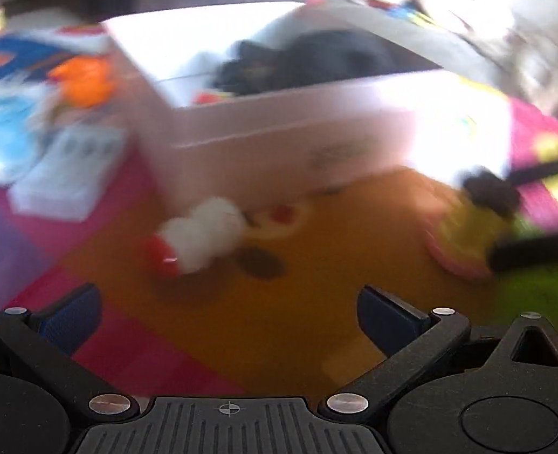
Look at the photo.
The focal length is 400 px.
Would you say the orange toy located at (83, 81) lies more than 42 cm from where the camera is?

No.

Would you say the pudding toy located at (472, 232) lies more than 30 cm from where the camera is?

No.

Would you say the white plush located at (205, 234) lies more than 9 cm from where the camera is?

Yes.

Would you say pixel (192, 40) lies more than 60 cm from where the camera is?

No.

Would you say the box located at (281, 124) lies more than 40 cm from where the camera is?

No.

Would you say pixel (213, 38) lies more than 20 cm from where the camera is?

Yes.

